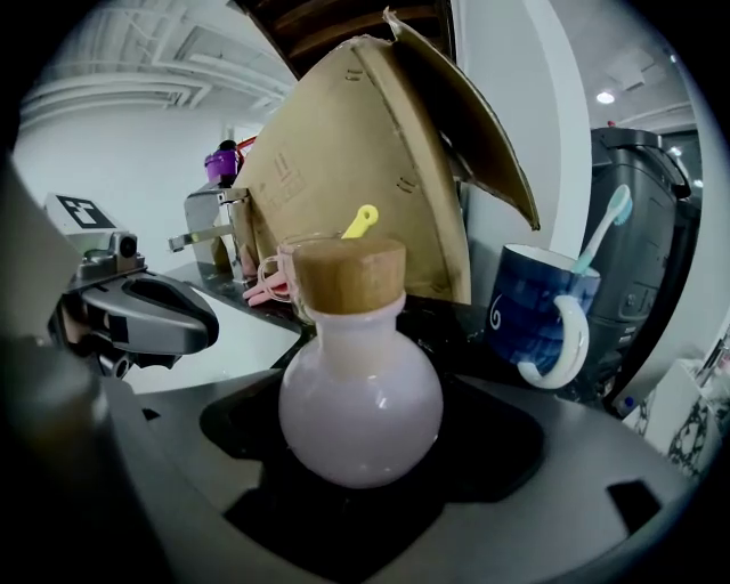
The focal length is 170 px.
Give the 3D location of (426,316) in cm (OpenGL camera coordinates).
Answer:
(6.8, -3.2, -18.9)

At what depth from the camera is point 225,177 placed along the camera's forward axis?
17.70 inches

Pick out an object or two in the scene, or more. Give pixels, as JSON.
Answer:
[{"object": "pale toothbrush", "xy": [605, 229]}, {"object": "blue mug", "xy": [545, 317]}]

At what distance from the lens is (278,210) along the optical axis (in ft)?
0.774

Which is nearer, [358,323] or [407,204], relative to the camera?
[358,323]

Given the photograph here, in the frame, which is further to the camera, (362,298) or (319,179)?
(319,179)

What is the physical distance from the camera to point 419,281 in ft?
0.717

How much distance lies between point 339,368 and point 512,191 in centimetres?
25.5

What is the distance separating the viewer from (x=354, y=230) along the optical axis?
16.6cm

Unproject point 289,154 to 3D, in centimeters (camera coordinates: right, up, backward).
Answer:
(-9.8, 17.1, -17.5)

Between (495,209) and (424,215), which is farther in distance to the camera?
(495,209)

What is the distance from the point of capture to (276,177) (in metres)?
0.204

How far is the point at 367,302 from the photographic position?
0.197 feet

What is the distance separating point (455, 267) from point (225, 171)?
100.9 centimetres

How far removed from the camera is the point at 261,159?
196 millimetres

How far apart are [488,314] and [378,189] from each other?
15.8 centimetres

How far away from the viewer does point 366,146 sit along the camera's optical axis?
14.1 cm

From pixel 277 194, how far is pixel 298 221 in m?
0.055
